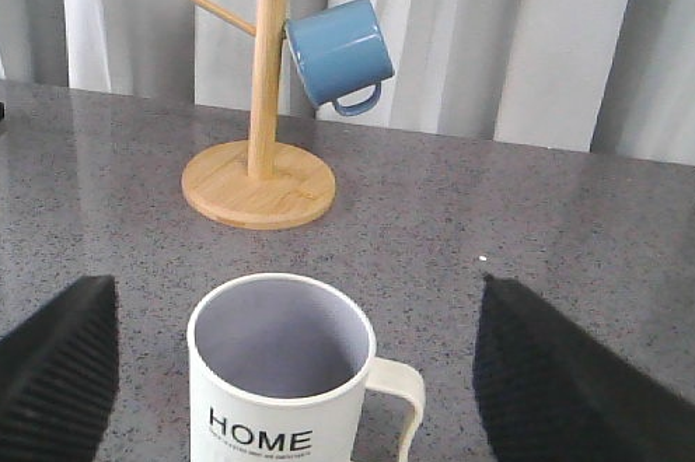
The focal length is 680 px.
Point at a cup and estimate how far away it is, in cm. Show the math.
Location: (280, 417)
Endpoints: (189, 392), (425, 392)
Span in pixels = 425 − 189 = 236 px
Actual span ≈ 10.3 cm
Distance = focal length × actual span ÷ span in pixels = 680 × 10.3 ÷ 236 = 29.7 cm
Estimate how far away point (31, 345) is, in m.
0.092
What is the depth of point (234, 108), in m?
0.741
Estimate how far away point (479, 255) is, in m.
0.533
